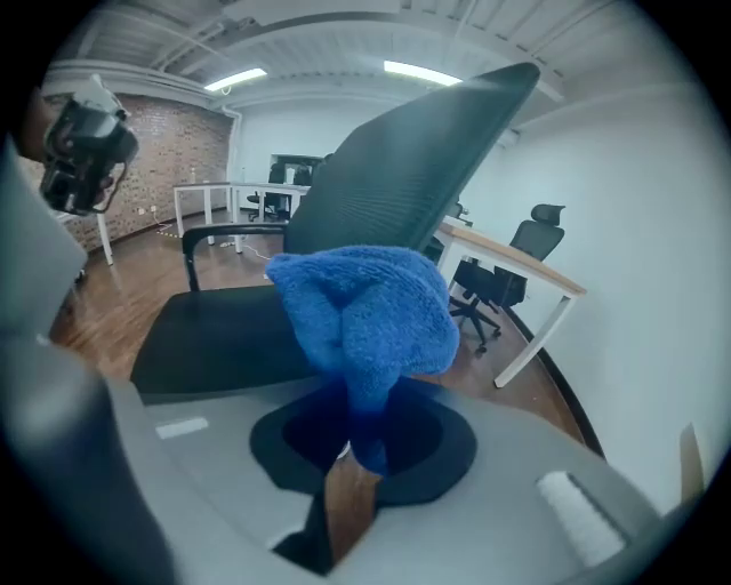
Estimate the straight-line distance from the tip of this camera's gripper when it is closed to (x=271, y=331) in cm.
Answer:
37.1

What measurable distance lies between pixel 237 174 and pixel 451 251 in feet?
16.02

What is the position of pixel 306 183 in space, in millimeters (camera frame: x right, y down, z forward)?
(-1297, -2253, 3218)

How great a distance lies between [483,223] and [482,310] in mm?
1623

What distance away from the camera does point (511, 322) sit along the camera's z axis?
1583mm

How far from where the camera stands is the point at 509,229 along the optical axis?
5.878ft

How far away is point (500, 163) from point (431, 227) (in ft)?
11.47

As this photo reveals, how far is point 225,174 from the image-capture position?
9.444 ft

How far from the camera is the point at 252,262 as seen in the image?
1561mm

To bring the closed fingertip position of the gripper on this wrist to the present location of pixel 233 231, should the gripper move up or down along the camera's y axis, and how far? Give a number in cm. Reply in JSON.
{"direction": "up", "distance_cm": 22.7}

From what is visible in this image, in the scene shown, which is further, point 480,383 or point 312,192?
point 480,383

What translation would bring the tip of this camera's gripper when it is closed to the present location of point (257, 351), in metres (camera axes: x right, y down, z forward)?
(-0.238, 0.085, 0.228)

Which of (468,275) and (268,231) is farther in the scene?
(468,275)

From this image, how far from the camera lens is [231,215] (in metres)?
2.93

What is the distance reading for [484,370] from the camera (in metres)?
0.96

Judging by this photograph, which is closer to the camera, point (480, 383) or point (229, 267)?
point (480, 383)

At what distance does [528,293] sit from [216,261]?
3339mm

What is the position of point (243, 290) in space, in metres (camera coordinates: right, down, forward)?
(-0.393, 0.005, 0.479)

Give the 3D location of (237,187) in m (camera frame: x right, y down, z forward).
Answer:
(-1.274, -0.989, 1.298)

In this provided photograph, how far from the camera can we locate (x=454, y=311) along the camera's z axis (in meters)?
1.29

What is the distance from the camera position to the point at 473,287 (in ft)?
3.63

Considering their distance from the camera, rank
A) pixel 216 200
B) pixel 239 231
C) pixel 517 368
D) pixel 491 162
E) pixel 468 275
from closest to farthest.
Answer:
1. pixel 239 231
2. pixel 517 368
3. pixel 468 275
4. pixel 491 162
5. pixel 216 200

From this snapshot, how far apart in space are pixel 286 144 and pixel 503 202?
4125 mm

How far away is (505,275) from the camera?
103.5 cm

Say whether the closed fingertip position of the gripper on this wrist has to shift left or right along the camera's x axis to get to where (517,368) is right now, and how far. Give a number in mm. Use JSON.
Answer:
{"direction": "right", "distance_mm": 873}

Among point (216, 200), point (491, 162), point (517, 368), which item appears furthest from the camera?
point (216, 200)

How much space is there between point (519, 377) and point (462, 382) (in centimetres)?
55.3
